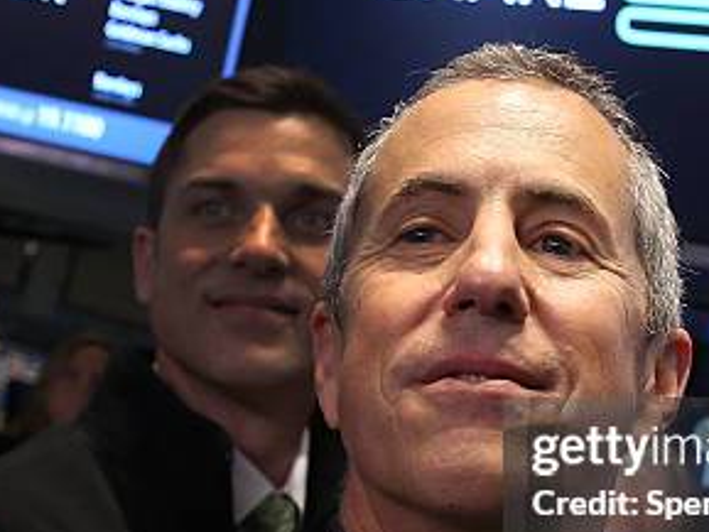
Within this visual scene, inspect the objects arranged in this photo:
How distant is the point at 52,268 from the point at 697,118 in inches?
49.4

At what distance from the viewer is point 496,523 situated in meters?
1.73

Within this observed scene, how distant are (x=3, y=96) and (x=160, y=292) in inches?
22.2

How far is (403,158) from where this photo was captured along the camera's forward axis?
193 cm

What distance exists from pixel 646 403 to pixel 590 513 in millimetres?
455

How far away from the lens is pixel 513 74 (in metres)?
1.99

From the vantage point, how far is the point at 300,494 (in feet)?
8.81

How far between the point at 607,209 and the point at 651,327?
124 millimetres

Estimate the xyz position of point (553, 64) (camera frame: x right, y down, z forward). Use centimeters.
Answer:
(20, -20, 203)

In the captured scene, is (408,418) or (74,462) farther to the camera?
(74,462)

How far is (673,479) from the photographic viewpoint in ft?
4.46

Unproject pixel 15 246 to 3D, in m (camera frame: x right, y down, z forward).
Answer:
(-0.61, -0.03, 3.63)

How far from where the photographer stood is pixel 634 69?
3.02 meters

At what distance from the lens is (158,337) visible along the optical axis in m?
2.73

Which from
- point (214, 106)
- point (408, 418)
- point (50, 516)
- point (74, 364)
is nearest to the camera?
point (408, 418)

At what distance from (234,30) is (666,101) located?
2.22 feet

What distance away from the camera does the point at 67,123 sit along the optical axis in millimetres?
3109

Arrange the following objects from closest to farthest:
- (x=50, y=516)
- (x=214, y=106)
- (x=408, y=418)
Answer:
(x=408, y=418), (x=50, y=516), (x=214, y=106)

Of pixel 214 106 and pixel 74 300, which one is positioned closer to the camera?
pixel 214 106

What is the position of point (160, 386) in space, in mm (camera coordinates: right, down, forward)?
(-244, 151, 2554)

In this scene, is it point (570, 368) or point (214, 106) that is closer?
point (570, 368)

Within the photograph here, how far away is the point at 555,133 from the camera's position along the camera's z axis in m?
1.91

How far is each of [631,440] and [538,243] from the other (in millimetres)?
484
